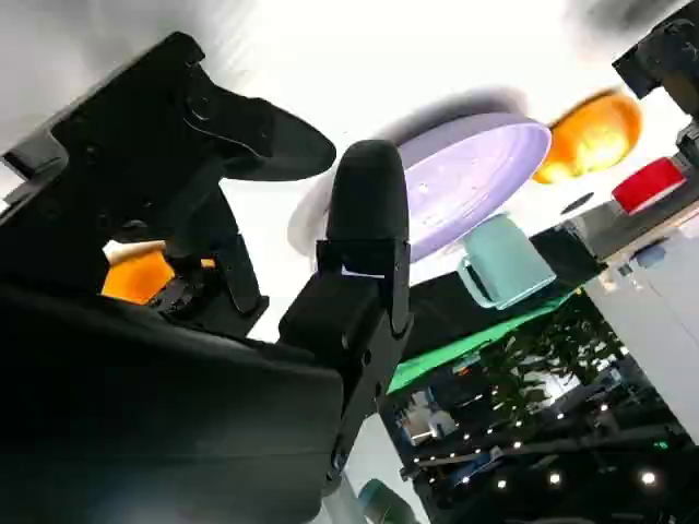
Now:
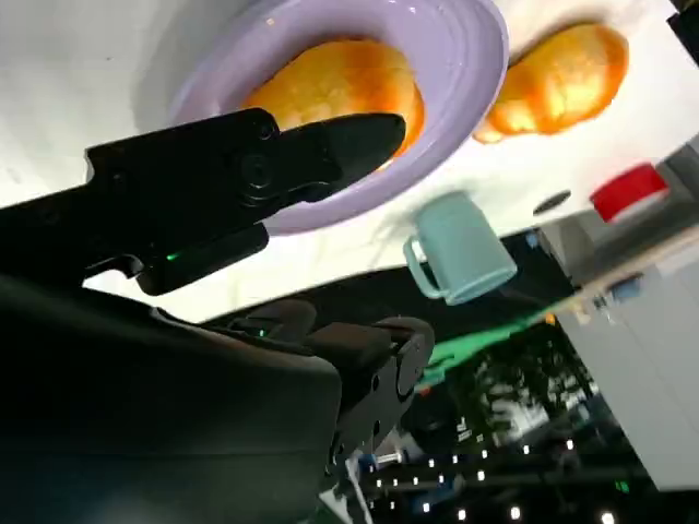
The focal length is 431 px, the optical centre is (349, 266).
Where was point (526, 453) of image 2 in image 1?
[561, 420]
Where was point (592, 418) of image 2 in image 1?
[624, 379]
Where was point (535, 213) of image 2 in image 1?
[562, 213]
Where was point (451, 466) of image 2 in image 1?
[486, 438]
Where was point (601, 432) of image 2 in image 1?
[634, 393]
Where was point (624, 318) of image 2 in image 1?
[650, 282]
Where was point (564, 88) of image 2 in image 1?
[592, 152]
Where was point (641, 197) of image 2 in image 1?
[659, 190]
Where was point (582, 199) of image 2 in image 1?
[604, 196]
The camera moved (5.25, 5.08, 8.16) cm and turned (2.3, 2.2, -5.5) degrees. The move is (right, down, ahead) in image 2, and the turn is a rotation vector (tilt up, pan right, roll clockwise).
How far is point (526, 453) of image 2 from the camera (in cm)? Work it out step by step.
In image 1: (561, 420)
Lens distortion: small
Without the rotation = (561, 420) rotated by (-2.3, -2.2, 5.5) degrees = (528, 456)
Parallax in y = 456 − 453 = 3 px, too small to triangulate
Depth ≈ 359.4 cm
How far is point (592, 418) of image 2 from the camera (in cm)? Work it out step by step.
In image 1: (624, 379)
Lens distortion: small
Without the rotation = (624, 379) rotated by (-2.3, -2.2, 5.5) degrees = (592, 420)
Parallax in y = 420 − 418 = 2 px, too small to triangulate
Depth ≈ 329.2 cm
